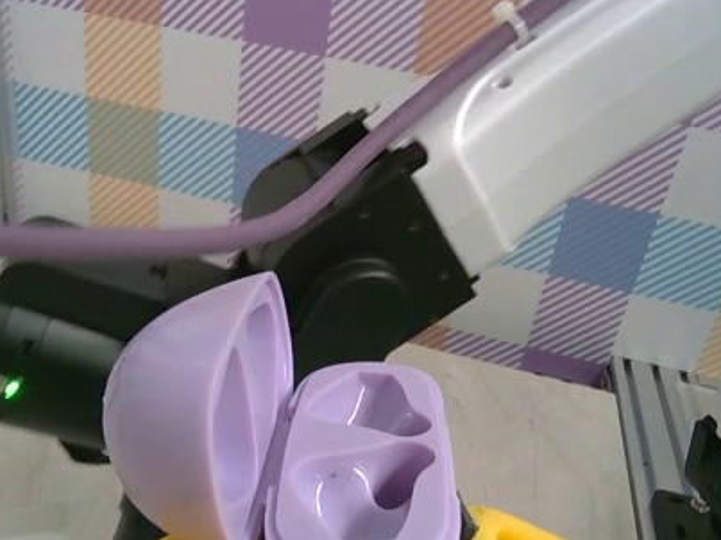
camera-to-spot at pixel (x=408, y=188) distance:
8.5 inches
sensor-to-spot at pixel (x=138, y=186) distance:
31.7 inches
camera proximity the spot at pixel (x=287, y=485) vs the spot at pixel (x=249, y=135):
the spot at pixel (x=287, y=485)
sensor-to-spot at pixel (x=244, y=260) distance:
10.3 inches
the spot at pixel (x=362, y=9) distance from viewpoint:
26.5 inches
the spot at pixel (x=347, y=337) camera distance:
8.6 inches
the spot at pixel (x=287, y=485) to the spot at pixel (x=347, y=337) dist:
5.8 inches
